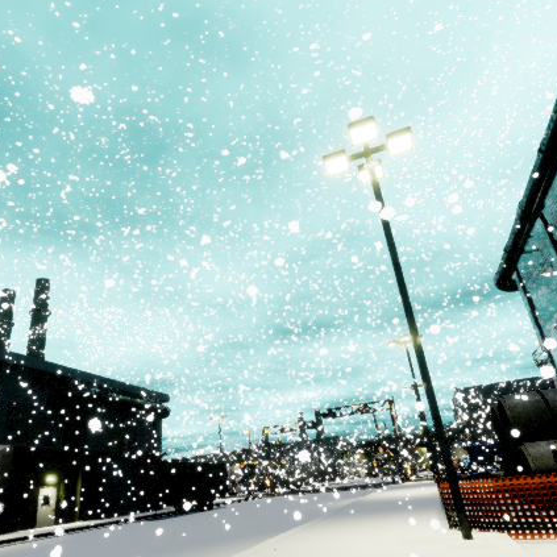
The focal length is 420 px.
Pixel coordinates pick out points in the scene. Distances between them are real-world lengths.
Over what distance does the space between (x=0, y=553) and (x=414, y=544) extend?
16.6 meters

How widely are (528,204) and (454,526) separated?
18.9m

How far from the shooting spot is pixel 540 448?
46.1 ft

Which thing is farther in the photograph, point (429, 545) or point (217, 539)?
point (217, 539)

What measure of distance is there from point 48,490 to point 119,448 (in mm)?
8144

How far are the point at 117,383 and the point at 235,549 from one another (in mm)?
26924

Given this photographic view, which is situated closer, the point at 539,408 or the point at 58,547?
the point at 58,547

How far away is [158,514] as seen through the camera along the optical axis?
98.1 feet

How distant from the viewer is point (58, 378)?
29.9m

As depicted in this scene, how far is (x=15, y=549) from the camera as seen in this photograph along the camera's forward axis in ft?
53.5

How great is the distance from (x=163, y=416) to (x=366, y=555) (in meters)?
36.6

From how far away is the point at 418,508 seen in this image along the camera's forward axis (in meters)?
15.3

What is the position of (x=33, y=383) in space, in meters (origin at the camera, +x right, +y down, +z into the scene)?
(-17.33, 7.47, 27.87)

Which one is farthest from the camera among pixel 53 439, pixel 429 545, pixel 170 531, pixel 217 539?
pixel 53 439

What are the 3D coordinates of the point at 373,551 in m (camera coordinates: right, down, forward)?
(1.75, 5.18, 7.82)

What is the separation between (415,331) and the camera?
33.1ft

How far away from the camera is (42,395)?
28.4m

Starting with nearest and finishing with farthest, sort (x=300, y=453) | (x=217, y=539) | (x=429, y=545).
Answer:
(x=300, y=453)
(x=429, y=545)
(x=217, y=539)

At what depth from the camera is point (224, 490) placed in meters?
35.6

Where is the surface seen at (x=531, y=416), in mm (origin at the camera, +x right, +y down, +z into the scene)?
(8652, 4864, 15083)

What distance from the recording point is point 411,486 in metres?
34.8

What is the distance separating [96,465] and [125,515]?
15.0ft

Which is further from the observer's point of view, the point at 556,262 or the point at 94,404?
the point at 94,404
